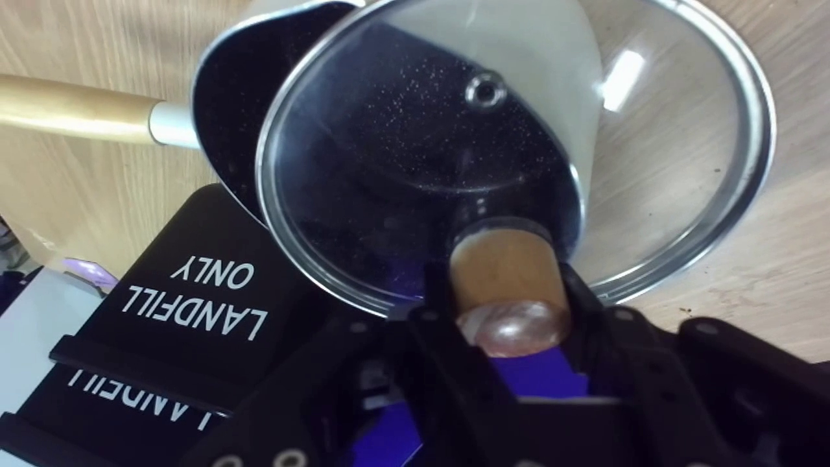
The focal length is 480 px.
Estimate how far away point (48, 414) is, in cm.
28.1
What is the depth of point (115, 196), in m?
0.490
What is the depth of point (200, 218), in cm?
35.9
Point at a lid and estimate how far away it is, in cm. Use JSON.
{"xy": [681, 161], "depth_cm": 23.1}
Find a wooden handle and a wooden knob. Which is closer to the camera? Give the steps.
Wooden handle: pixel (78, 110), depth ~ 22.9 cm
Wooden knob: pixel (509, 270), depth ~ 14.6 cm
Depths: 14.6 < 22.9
Closer to the camera: wooden knob
